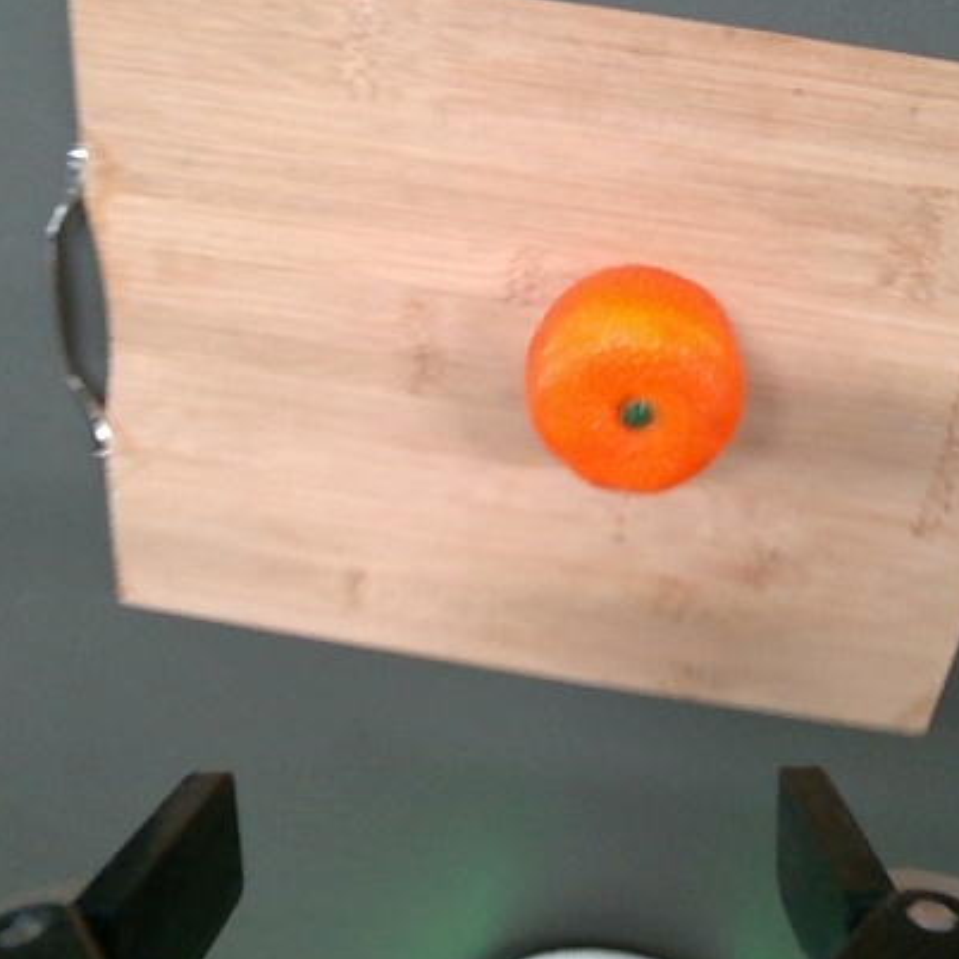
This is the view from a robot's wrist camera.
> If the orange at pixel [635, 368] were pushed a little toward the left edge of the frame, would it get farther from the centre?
no
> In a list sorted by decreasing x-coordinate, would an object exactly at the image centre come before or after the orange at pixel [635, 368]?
after
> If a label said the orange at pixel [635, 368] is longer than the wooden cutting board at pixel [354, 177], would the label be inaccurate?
yes
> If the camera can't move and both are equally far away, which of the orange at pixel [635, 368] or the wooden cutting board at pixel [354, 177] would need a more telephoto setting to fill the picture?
the orange
